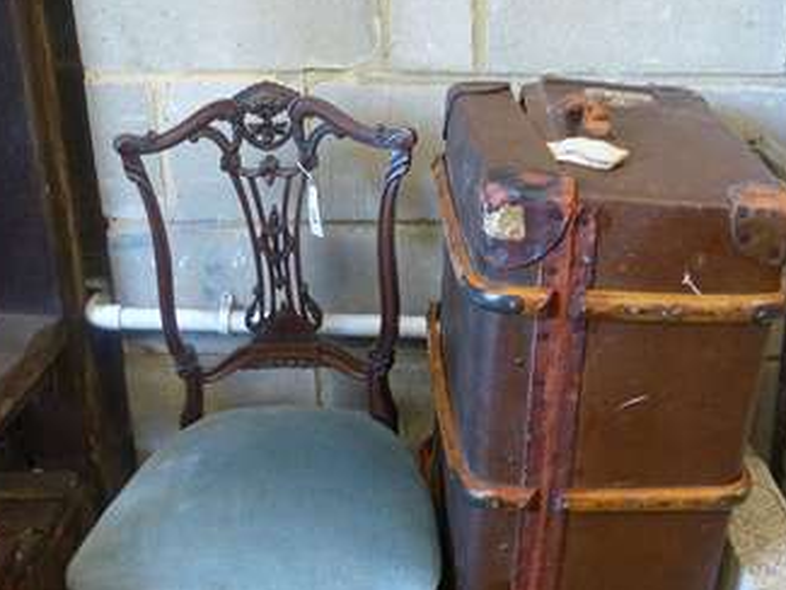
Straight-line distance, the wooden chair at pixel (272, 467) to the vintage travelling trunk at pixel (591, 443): 0.51m.
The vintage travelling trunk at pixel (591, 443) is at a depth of 1.85m.
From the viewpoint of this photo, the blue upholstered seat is 2.04m away.
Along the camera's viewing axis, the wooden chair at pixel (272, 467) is 2.15m out.
